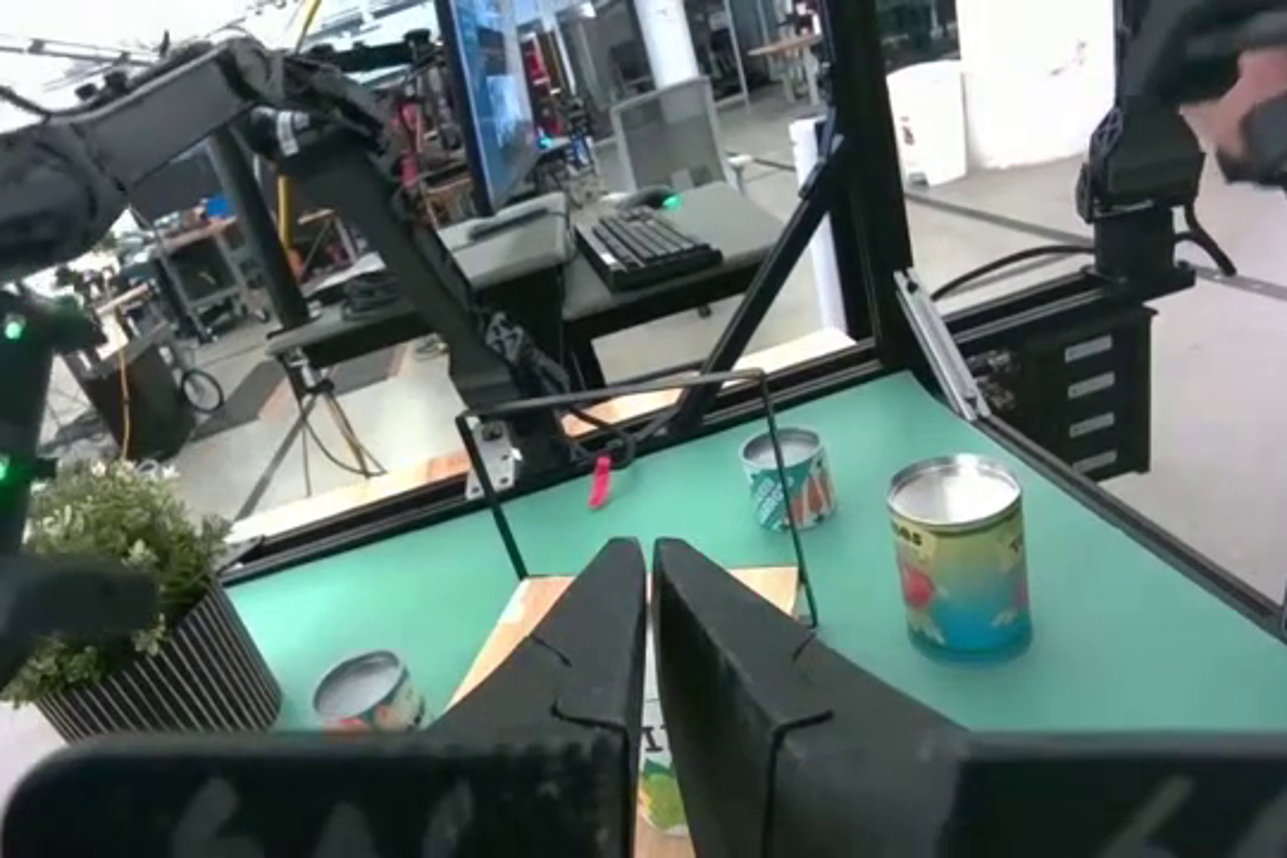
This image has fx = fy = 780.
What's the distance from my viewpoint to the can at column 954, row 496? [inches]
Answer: About 16.1 in
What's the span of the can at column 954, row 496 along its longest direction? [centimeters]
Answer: About 11.1 cm
